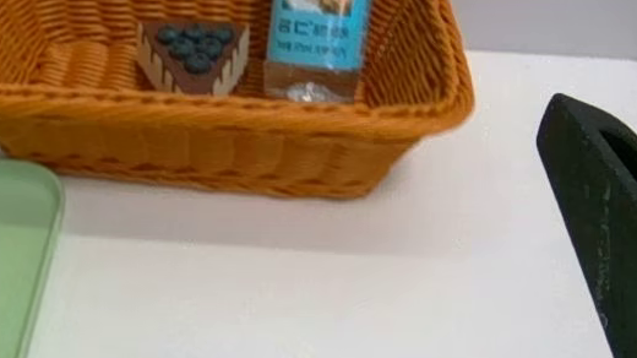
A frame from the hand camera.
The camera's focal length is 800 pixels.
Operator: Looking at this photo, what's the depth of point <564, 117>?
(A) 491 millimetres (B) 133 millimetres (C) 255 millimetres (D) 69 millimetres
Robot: B
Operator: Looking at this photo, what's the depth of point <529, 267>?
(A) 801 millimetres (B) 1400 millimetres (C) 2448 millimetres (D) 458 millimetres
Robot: D
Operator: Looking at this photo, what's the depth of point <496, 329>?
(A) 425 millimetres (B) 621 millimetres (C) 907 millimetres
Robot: A
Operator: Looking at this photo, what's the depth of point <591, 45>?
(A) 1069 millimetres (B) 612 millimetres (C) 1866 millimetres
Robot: B
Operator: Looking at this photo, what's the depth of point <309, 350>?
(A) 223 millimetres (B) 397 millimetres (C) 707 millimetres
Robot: B
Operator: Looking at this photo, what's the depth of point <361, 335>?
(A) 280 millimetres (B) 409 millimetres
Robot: B
